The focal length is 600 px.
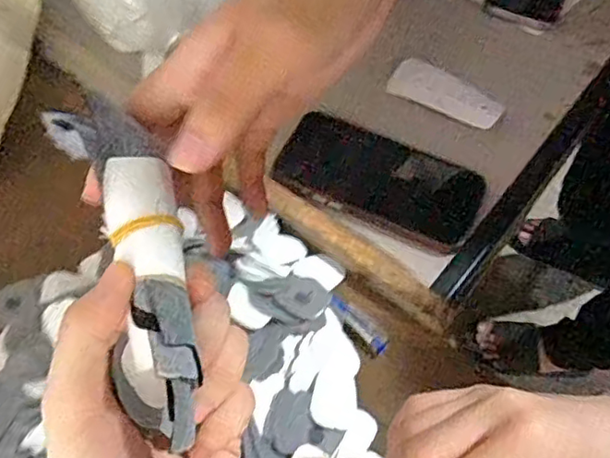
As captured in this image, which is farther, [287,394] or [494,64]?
[494,64]

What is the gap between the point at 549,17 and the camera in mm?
608

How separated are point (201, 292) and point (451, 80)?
0.399 metres

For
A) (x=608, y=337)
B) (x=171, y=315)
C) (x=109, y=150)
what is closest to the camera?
(x=171, y=315)

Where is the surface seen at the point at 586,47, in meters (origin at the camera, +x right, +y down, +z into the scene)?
(0.275, -0.177, 0.588)

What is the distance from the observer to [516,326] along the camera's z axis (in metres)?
1.164

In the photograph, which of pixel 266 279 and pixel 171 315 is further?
pixel 266 279

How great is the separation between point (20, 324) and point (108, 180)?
0.760 ft

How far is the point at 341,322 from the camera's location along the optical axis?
1.420ft

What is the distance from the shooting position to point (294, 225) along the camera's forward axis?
0.470 m

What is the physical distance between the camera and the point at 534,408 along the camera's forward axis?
0.281 meters

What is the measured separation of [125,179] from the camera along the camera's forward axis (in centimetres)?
23.5

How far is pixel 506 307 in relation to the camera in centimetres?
127.6

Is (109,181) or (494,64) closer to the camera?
(109,181)

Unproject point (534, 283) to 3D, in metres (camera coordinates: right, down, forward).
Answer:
(0.493, 0.118, 1.294)

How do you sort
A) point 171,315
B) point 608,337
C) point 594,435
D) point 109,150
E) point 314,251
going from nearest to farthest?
1. point 171,315
2. point 109,150
3. point 594,435
4. point 314,251
5. point 608,337

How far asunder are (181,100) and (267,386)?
203mm

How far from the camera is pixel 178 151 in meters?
0.232

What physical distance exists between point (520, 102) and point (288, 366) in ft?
1.086

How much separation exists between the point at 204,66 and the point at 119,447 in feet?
0.492

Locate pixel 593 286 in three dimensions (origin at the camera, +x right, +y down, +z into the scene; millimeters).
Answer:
(611, 122, 1278)

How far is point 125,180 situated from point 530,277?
1.208 m

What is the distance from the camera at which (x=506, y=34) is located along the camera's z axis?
60.4 cm
